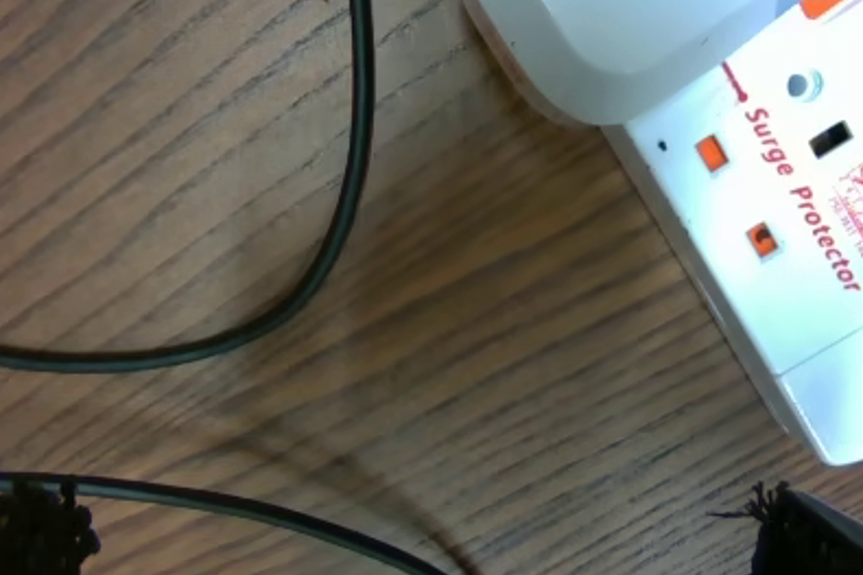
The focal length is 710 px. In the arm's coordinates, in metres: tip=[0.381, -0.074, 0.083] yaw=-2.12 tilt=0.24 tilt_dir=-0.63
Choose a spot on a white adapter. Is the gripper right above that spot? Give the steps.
White adapter: at (687, 9)
Going straight down, the gripper lands at: (416, 333)
Error right in the picture: about 0.041 m
Error up in the picture: about 0.071 m
Picture right, in the arm's axes = (cos(yaw), sin(yaw)) = (cos(-2.12), sin(-2.12)) = (-0.522, -0.853)
Picture up, in the arm's axes = (-sin(yaw), cos(yaw)) = (0.853, -0.522)
Move = error right * picture right + error up * picture up = 0.041 * (-0.522, -0.853) + 0.071 * (0.853, -0.522) = (0.039, -0.072) m
Goal = tip + move = (0.381, -0.074) + (0.039, -0.072) = (0.420, -0.146) m
Length of the move = sqrt(0.039^2 + (-0.072)^2) = 0.082 m
Lined up (within 0.02 m)? 0.082 >= 0.02, so no
